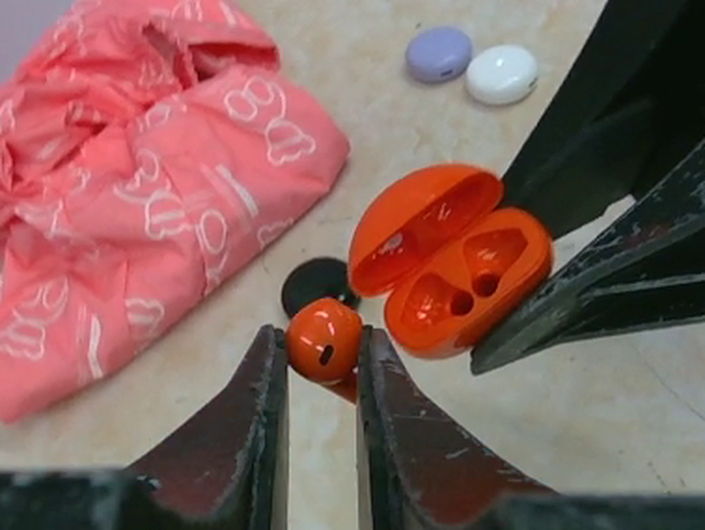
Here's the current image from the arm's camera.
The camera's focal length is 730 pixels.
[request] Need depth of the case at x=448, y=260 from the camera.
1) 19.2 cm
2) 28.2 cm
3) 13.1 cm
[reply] 1)
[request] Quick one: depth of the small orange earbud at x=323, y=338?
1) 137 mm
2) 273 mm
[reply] 1)
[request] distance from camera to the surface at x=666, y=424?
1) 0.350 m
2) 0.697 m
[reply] 1)
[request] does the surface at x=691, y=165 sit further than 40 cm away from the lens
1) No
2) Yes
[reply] 1)
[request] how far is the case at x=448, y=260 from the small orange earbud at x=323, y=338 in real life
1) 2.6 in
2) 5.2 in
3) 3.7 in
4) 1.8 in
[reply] 1)
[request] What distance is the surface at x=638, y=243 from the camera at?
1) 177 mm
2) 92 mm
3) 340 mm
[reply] 1)
